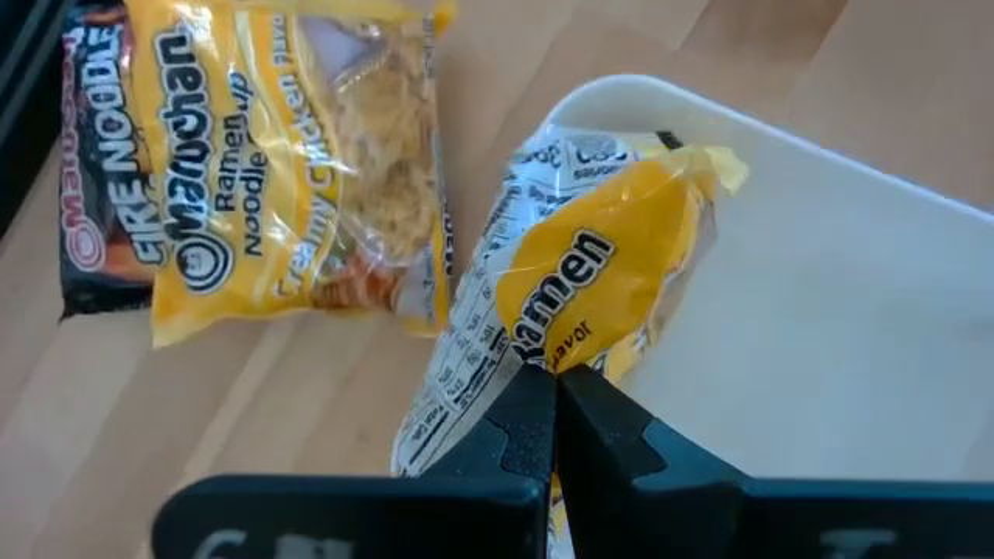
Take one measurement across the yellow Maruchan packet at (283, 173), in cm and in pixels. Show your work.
True size: about 9.9 cm
Opposite edges: (156, 173), (438, 173)
Size in the image = 438 - 156 = 282 px
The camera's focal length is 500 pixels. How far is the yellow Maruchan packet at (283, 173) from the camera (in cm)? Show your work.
Depth = focal length * true size / size in the image = 500 * 9.9 / 282 = 17.6 cm
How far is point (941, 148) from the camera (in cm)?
19.5
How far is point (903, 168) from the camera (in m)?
0.20
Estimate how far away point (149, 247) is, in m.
0.20
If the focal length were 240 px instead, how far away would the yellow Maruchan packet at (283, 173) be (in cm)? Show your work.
Depth = focal length * true size / size in the image = 240 * 9.9 / 282 = 8.4 cm
